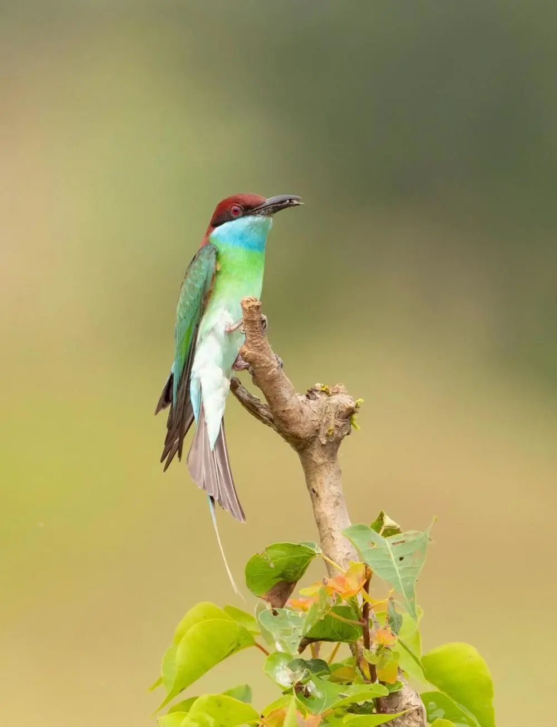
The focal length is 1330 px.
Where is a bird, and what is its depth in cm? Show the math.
Location: (216, 339)
Opposite edges: (233, 586), (239, 194)
Size in the image = sqrt((239 - 233)**2 + (586 - 194)**2) = 392 px
Real size ~ 20.5 cm
Depth = focal length * real size / size in the image = 1330 * 20.5 / 392 = 69.6 cm
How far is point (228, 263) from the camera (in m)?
0.70
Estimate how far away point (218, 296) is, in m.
0.70
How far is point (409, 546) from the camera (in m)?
0.39
